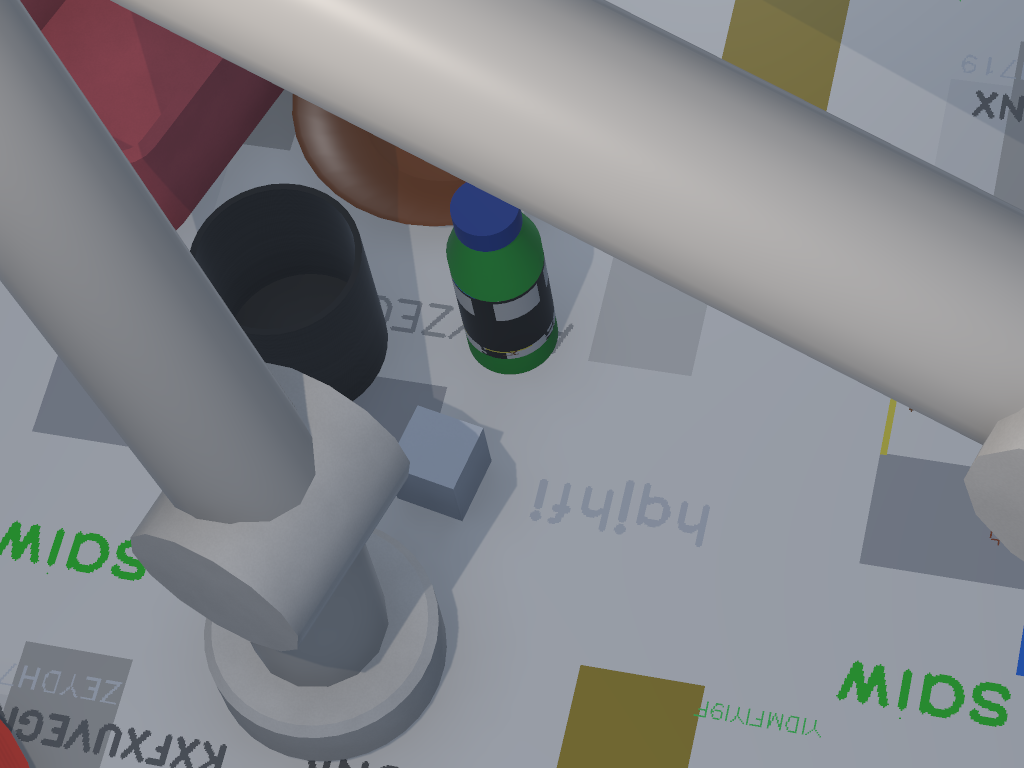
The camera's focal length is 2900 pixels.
The direct distance between the block near (443, 462) and the bottle near (500, 283) works out to 0.08 metres.
The block near (443, 462) lies at roughly 1.27 metres from the camera.
From the viewpoint of this photo, the spot at (400, 655) is 1.23 metres away.
In this image, the depth of the bottle near (500, 283) is roughly 1.26 metres.
Along the camera's viewing axis, the mug near (293, 278) is 1.36 metres out.
The nearer to the camera, of the spot at (213, 232) and the spot at (202, 329), is the spot at (202, 329).
The depth of the spot at (62, 426) is 1.34 metres.
